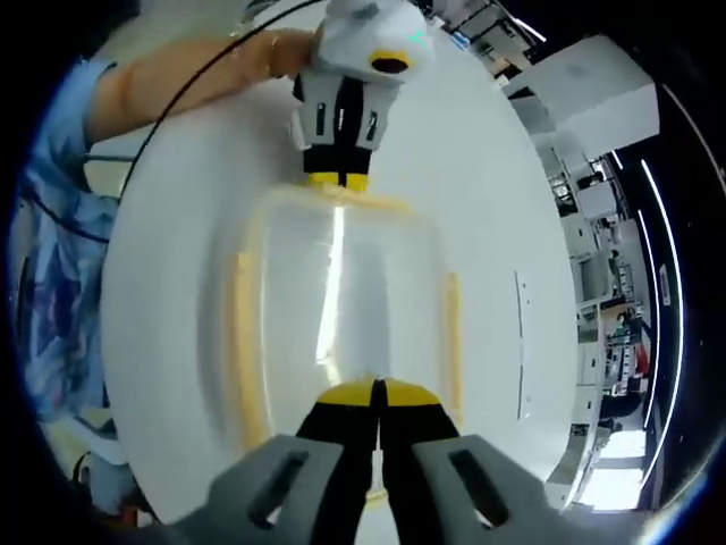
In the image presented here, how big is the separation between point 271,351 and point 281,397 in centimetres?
3.9

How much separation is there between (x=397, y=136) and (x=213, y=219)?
10.17 inches

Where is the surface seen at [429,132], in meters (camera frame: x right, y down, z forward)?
(0.089, -0.240, 0.341)

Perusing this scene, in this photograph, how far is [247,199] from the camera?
178mm

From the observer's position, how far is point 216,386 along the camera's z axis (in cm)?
13.6

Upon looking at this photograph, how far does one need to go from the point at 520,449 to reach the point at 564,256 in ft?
2.204

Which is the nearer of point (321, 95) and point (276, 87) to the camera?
point (321, 95)

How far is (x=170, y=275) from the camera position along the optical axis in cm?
13.3

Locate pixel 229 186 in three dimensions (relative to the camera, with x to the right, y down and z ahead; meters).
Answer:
(-0.128, -0.078, 0.169)

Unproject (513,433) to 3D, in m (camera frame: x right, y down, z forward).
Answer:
(0.262, 0.301, 0.326)

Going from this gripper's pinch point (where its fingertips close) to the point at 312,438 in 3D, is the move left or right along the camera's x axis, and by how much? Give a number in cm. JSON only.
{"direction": "left", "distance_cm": 3.1}

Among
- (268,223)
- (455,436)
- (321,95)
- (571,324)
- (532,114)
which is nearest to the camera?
(455,436)

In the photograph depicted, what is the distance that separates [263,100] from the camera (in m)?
0.197

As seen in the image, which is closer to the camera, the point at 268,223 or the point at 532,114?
the point at 268,223

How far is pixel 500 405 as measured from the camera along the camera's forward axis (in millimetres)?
310

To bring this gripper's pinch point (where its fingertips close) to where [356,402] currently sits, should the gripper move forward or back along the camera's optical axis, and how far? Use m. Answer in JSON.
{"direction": "back", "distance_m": 0.042}

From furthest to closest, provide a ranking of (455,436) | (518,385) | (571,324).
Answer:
(571,324) → (518,385) → (455,436)

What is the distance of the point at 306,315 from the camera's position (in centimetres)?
18.8

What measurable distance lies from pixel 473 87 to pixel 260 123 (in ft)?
2.566

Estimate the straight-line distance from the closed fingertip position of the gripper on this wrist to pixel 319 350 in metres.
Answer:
0.083

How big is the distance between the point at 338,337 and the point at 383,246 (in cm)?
10.2

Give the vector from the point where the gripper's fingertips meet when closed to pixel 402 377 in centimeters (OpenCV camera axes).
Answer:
(1.5, 4.7, 9.6)

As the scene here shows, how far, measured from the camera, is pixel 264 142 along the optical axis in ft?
0.632

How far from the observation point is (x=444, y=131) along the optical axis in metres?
0.369

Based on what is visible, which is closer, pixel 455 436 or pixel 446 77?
pixel 455 436

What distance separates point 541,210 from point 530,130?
1.121 m

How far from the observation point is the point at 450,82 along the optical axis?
486mm
